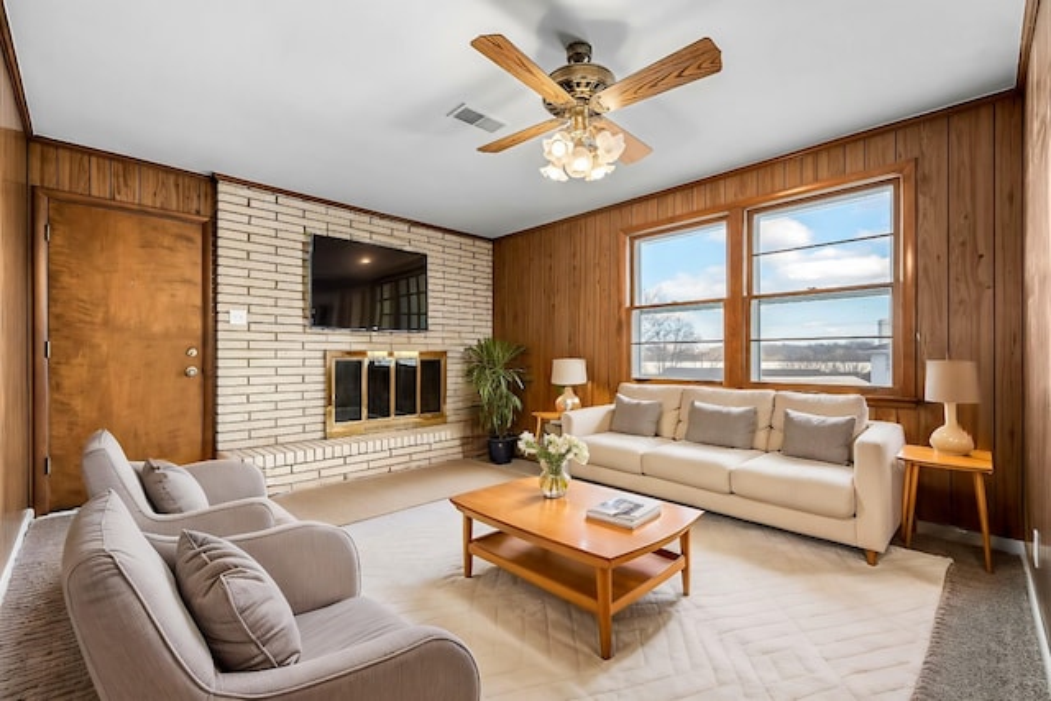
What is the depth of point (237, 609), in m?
1.081
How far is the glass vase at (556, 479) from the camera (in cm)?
263.1
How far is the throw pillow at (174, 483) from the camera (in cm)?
196.0
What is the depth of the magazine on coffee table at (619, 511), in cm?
231.8
